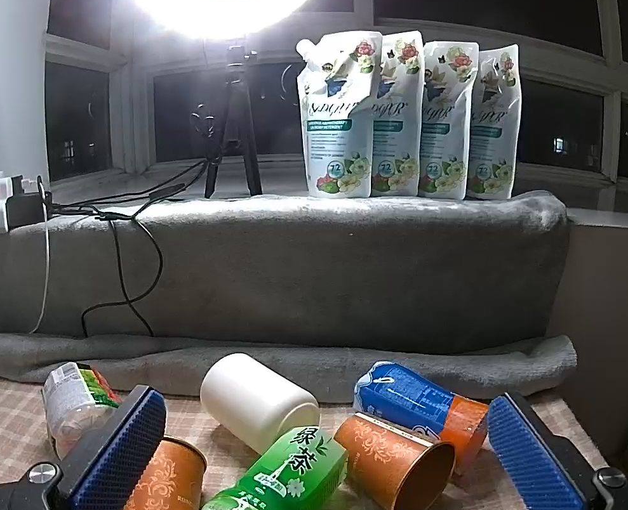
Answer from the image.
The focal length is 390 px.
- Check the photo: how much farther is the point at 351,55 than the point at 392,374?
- The point at 351,55 is farther by 11.4cm.
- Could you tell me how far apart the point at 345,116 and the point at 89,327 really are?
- Close to 42.3cm.
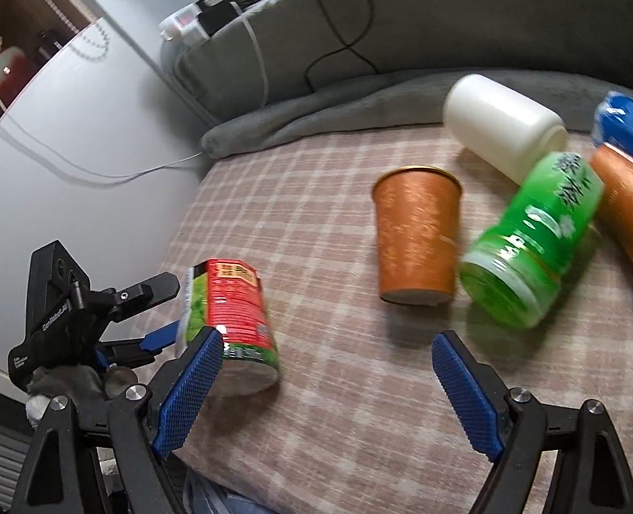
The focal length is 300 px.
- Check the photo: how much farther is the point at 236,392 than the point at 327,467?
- The point at 236,392 is farther by 4.8cm.
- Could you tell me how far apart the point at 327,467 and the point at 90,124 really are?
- Close to 57.7cm.
